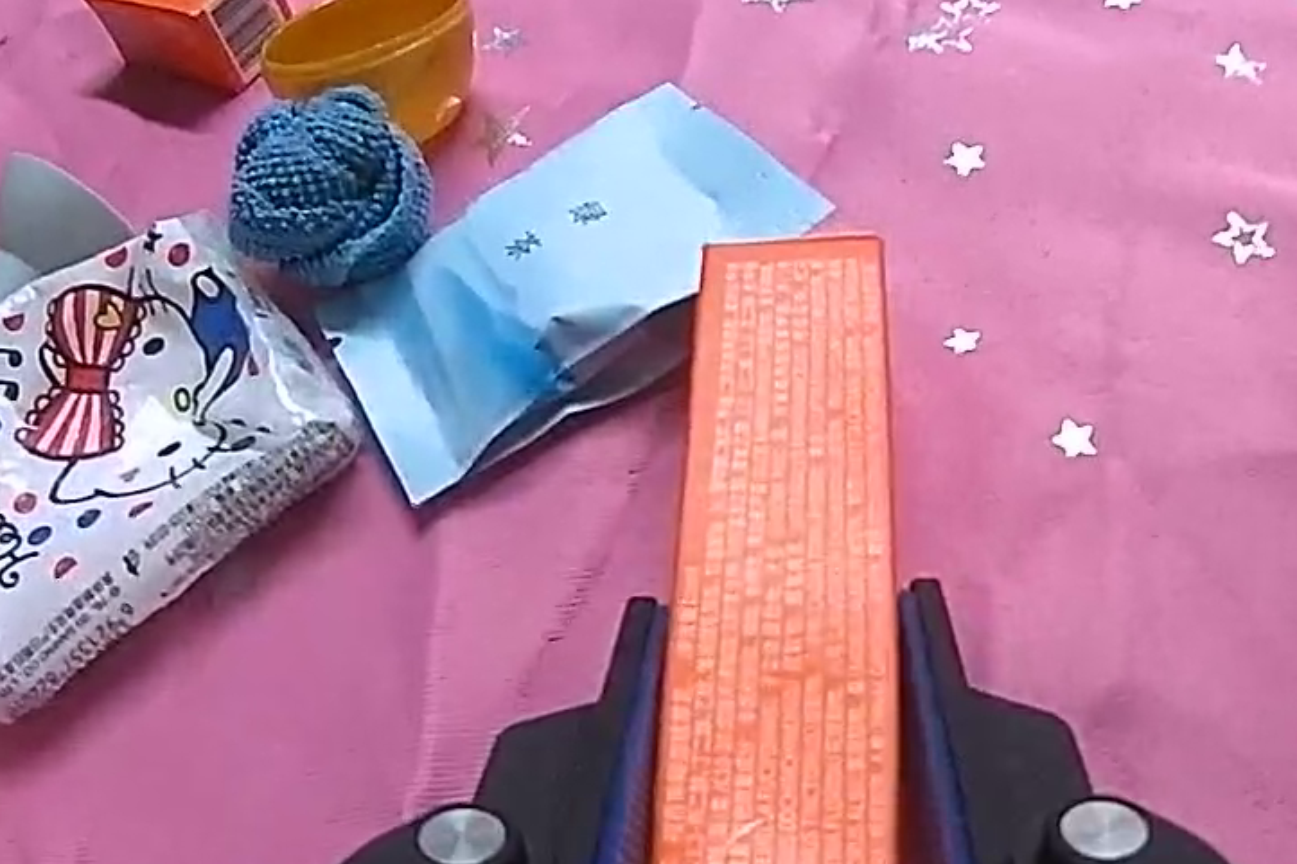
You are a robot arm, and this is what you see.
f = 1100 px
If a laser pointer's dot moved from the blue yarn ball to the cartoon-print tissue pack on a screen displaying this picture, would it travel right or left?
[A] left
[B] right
[A]
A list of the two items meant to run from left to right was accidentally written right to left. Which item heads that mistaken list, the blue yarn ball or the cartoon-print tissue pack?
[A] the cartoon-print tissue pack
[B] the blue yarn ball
[B]
